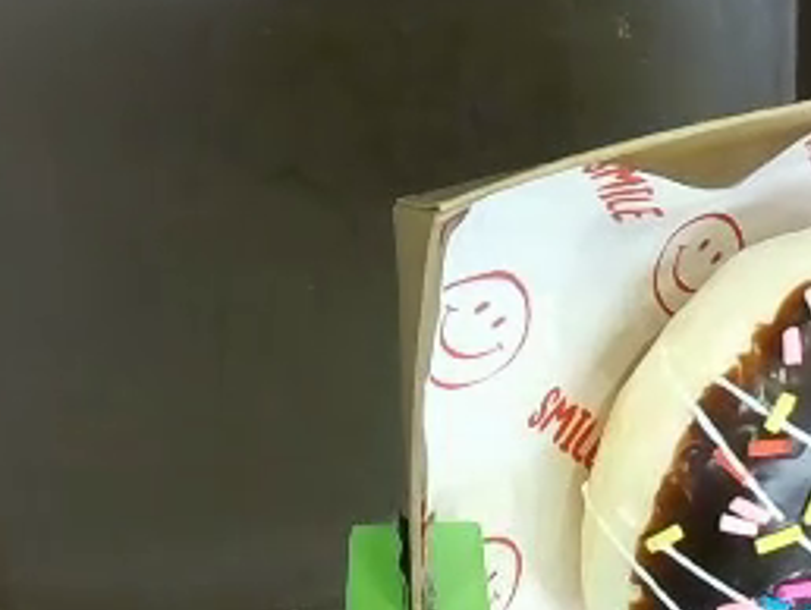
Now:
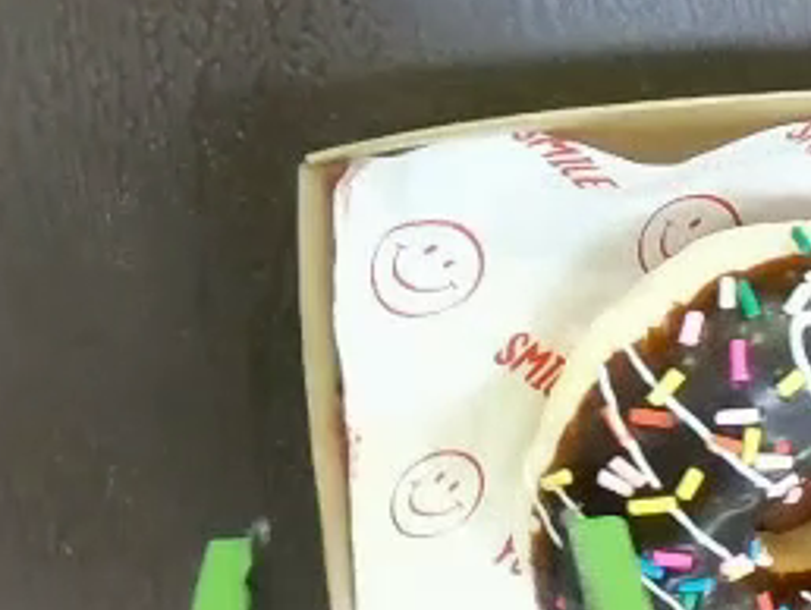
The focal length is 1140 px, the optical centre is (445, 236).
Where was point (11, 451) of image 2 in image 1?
[47, 361]
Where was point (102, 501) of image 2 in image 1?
[107, 398]
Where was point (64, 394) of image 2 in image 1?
[86, 322]
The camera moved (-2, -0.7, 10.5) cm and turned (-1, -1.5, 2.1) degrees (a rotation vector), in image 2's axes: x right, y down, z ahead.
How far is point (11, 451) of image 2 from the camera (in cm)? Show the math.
Match in image 1: (47, 361)
Lens distortion: too large to triangulate
Depth ≈ 20.1 cm
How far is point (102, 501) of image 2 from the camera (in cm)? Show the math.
Match in image 1: (107, 398)
Lens distortion: too large to triangulate
Depth ≈ 20.6 cm
